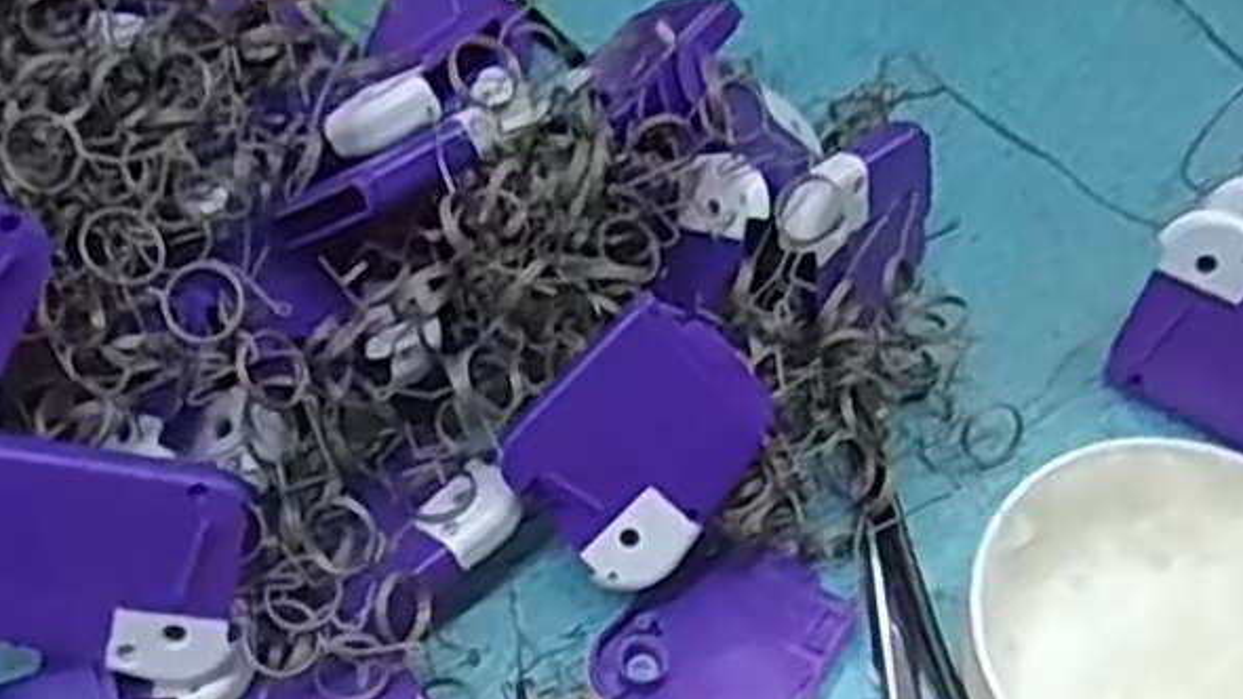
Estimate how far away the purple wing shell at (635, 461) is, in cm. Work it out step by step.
Endpoints: (559, 538), (742, 355)
Physical size: about 6.4 cm
Size in pixels = sqrt((742 - 559)^2 + (538 - 355)^2) = 259 px
Focal length: about 1370 px
Depth = focal length * physical size / size in pixels = 1370 * 6.4 / 259 = 33.9 cm
